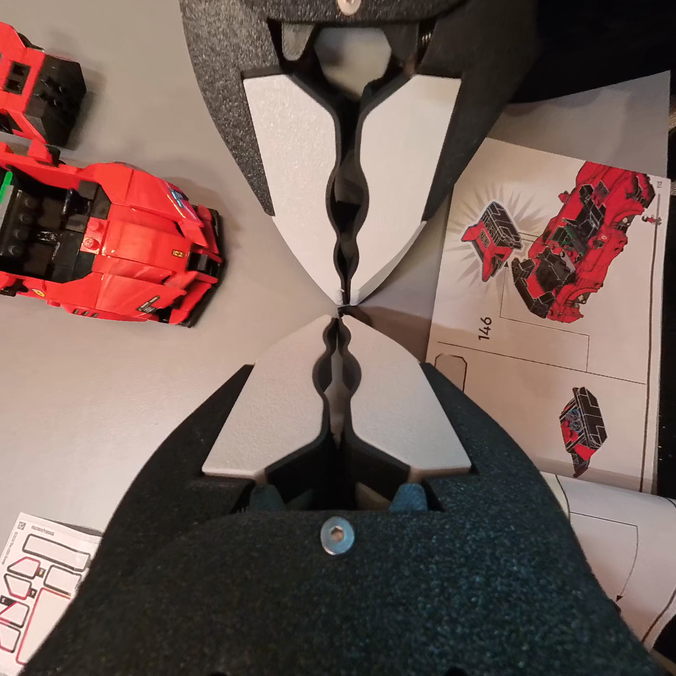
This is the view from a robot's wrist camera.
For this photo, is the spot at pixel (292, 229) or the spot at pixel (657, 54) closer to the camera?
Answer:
The spot at pixel (292, 229).
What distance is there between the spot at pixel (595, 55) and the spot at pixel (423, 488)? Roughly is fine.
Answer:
10 inches.
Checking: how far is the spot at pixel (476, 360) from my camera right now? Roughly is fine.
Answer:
6 inches.
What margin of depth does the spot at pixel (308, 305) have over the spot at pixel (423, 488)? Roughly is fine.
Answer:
4 inches.
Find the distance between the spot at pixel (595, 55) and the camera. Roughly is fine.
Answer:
6 inches.
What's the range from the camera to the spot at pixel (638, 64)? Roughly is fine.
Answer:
6 inches.
